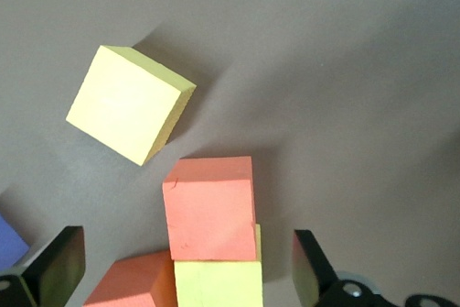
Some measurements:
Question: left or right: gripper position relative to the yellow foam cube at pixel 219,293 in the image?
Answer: left

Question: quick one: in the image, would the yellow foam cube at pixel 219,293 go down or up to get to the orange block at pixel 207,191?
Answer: up

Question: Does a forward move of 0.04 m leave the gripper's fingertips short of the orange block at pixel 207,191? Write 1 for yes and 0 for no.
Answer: 1

